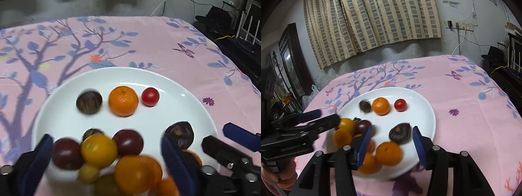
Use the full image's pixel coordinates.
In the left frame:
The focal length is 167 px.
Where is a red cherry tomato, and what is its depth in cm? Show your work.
Pixel: (150, 96)
Opposite edges: (145, 106), (154, 88)
Size in pixels = sqrt((154 - 145)^2 + (106 - 88)^2) = 20 px
True size: about 3.2 cm
Distance = focal length * true size / size in pixels = 167 * 3.2 / 20 = 26.7 cm
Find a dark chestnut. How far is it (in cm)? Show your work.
Pixel: (89, 103)
Opposite edges: (76, 102), (102, 102)
Size in pixels = 102 - 76 = 26 px
True size: about 3.9 cm
Distance = focal length * true size / size in pixels = 167 * 3.9 / 26 = 25.0 cm
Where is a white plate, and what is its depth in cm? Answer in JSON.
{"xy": [190, 110], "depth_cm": 25.1}
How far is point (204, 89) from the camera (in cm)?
31.2
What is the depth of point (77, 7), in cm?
86.8
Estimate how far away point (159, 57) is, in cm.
38.7
